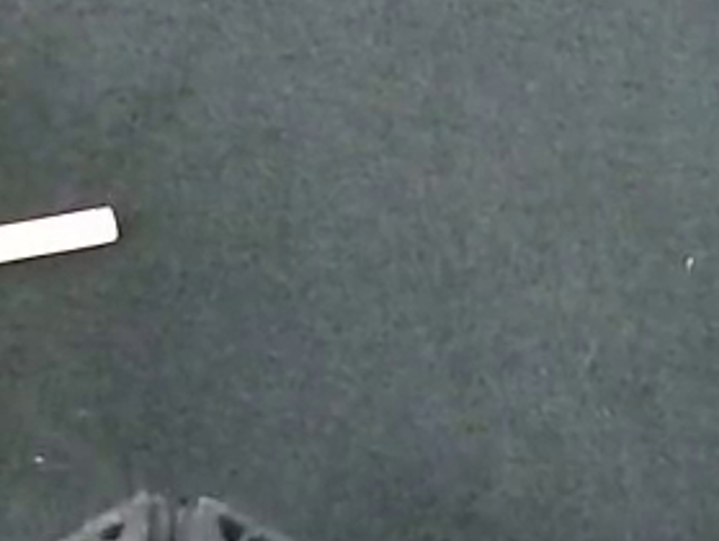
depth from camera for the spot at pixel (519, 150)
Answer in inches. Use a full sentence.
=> In this image, the depth of the spot at pixel (519, 150) is roughly 8.3 inches.
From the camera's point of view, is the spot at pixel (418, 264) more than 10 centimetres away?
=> yes
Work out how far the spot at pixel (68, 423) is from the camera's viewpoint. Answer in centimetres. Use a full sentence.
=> The spot at pixel (68, 423) appears at a camera distance of 17.4 centimetres.
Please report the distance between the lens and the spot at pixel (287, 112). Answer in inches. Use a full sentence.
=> The spot at pixel (287, 112) is at a depth of 8.1 inches.
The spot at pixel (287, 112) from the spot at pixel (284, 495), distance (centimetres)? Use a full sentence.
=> A string stretched from the spot at pixel (287, 112) to the spot at pixel (284, 495) would measure 6.9 centimetres.
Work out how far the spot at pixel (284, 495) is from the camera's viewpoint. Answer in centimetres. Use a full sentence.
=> Seen from the camera, the spot at pixel (284, 495) lies at a depth of 17.6 centimetres.
